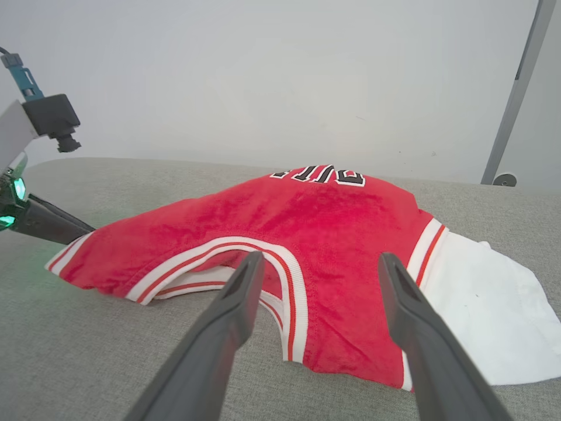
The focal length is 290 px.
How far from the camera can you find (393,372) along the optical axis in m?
0.167

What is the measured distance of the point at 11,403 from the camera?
21.1 cm

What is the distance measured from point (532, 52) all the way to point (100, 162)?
0.756m

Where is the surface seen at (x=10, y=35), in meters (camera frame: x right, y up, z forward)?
(-0.577, 0.373, 0.647)

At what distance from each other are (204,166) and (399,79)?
36.0cm

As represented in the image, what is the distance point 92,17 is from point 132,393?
672mm

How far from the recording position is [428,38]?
0.431 m

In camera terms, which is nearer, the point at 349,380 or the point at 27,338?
the point at 349,380

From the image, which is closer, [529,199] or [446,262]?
[446,262]

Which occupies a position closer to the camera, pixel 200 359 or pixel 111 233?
pixel 200 359

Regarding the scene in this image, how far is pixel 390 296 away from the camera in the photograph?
8.7 cm

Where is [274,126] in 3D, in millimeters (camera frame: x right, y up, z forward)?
(-12, 171, 593)

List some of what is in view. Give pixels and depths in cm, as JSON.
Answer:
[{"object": "grey metal pole", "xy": [516, 88], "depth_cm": 43.7}]

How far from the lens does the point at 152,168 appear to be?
1.589 ft

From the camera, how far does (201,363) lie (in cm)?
6.8

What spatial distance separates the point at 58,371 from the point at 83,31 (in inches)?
25.30

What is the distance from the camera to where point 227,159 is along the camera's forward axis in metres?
0.670

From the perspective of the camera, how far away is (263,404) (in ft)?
0.594
